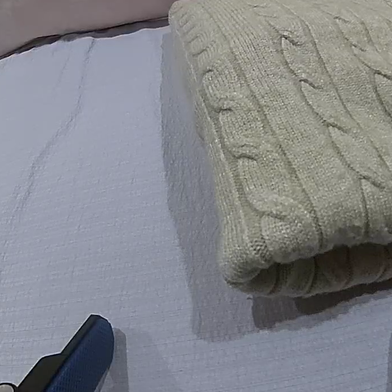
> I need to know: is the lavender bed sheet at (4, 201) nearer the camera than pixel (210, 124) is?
no
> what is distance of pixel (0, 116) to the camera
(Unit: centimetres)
That's 22.8 cm.
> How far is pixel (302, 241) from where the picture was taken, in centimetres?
Maybe 7.9 cm.
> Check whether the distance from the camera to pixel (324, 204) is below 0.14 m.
yes
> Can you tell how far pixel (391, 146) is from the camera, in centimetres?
Around 9.1 cm.
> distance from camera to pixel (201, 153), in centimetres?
16.9 cm or so.
